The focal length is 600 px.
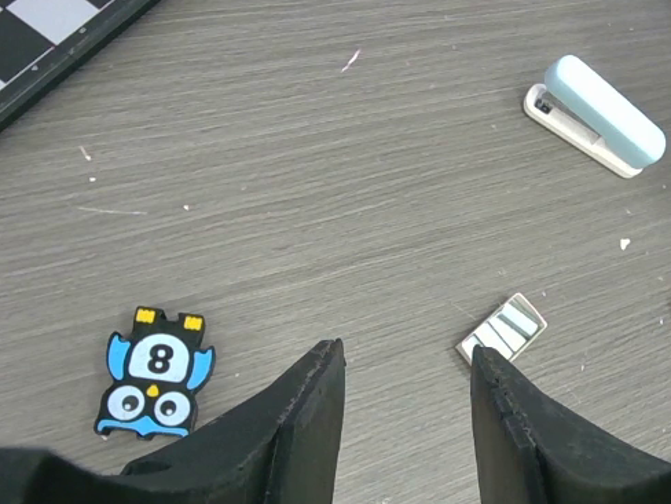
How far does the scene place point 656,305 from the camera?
0.41m

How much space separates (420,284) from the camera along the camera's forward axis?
385mm

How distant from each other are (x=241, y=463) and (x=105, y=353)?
295 millimetres

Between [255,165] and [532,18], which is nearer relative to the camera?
[255,165]

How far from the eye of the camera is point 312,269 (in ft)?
1.24

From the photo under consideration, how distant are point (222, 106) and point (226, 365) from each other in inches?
6.66

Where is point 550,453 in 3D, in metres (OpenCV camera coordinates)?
(0.028, 0.026, 0.073)

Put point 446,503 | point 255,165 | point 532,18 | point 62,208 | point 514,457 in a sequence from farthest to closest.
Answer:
1. point 532,18
2. point 255,165
3. point 62,208
4. point 446,503
5. point 514,457

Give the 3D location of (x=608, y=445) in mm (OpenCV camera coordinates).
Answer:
(37, 27, 76)

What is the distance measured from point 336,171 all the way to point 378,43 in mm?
111

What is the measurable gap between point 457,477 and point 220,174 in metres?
0.24

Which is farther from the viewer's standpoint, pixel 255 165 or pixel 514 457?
pixel 255 165

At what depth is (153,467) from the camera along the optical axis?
7.4 cm

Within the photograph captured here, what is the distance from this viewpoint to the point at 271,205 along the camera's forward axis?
38.7 centimetres

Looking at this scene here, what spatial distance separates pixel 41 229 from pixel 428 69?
277 mm

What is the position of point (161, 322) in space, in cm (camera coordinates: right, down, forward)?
(-9.3, 3.9, 33.4)

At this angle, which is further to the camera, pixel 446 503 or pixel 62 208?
pixel 62 208

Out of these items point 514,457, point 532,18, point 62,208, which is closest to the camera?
point 514,457

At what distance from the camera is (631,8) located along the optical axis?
49.7cm

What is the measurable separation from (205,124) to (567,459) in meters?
0.36

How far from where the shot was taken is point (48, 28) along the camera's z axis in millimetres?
380

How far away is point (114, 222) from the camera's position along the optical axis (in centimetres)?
36.9

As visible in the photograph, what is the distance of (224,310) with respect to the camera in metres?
0.36
